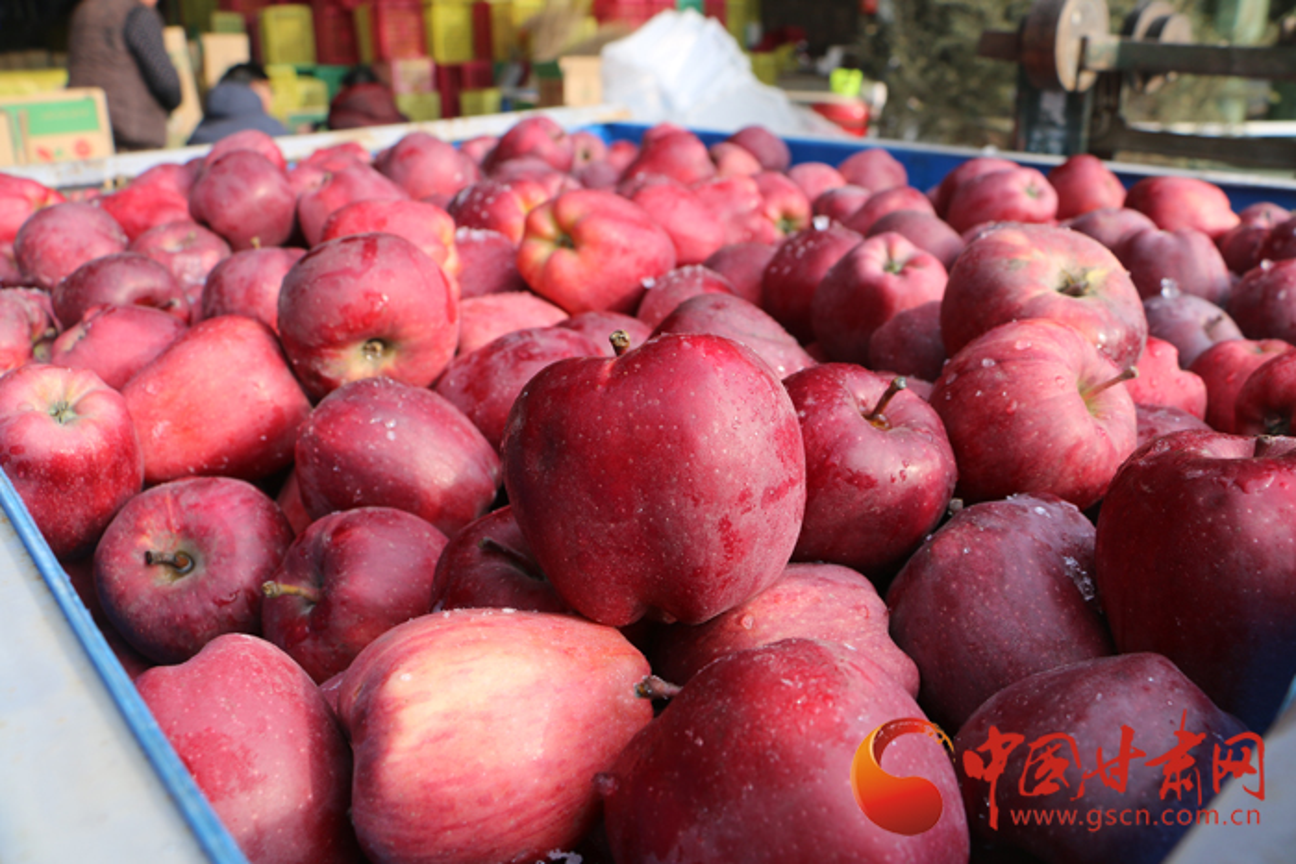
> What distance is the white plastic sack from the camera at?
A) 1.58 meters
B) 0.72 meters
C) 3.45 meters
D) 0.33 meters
C
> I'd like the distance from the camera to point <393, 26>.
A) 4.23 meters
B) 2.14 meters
A
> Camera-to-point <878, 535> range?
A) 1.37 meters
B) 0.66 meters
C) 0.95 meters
A
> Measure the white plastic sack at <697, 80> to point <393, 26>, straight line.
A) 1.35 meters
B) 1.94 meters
A
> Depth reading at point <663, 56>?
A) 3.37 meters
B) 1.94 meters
A
